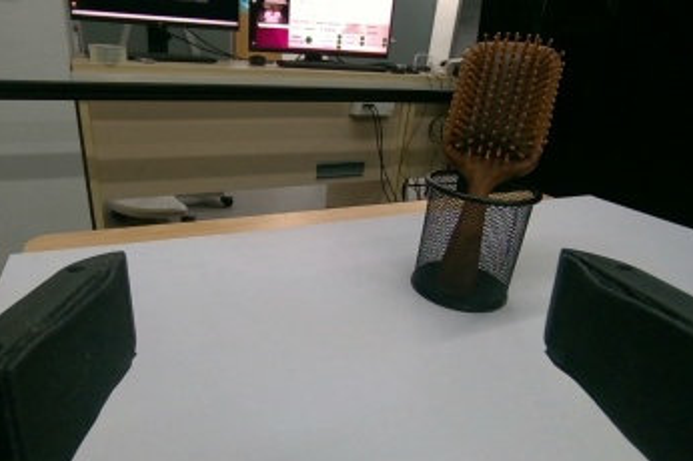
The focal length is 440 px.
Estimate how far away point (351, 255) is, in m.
0.45
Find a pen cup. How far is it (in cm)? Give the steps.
Location: (473, 227)
Edges: (422, 233), (518, 253)
Apparent size = √((518 − 422)² + (253 − 233)²) = 98 px
Actual size ≈ 7.5 cm
Depth = focal length × actual size ÷ apparent size = 440 × 7.5 ÷ 98 = 33.7 cm
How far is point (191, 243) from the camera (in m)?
0.45
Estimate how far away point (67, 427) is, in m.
0.07
